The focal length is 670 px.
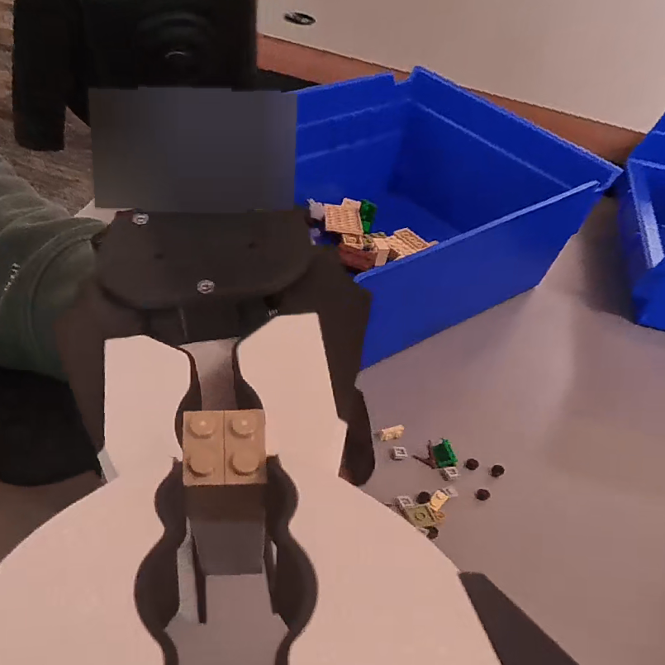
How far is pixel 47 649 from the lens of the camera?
0.07 m

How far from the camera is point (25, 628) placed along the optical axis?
73 mm

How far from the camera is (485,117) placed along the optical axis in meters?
0.65

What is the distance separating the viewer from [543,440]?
1.578ft

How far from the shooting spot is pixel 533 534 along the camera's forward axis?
411 millimetres

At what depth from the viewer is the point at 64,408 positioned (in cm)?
38.7

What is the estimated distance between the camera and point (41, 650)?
70 millimetres
